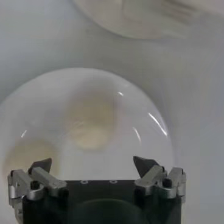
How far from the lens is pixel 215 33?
41.5cm

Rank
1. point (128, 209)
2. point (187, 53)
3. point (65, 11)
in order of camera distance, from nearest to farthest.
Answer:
point (128, 209) < point (65, 11) < point (187, 53)

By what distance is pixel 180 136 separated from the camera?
39.0cm

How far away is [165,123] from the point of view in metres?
0.351

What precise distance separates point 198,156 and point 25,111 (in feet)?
1.076

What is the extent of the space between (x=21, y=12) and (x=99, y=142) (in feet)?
0.766

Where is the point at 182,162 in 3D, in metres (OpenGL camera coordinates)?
(0.131, -0.094, -0.394)

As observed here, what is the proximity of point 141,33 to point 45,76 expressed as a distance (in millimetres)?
184

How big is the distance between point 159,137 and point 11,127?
9.47 inches

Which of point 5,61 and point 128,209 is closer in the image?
point 128,209

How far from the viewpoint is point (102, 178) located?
1.097ft

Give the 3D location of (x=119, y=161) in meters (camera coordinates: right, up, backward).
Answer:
(0.011, -0.083, -0.343)

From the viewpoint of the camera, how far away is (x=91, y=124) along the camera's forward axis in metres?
0.322

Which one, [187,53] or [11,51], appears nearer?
[11,51]

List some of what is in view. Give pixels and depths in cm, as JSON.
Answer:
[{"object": "plate", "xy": [11, 121], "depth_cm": 27.3}]

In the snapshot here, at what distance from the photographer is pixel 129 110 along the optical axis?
0.338 metres

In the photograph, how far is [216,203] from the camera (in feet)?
1.400

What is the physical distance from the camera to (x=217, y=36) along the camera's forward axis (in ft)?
1.369
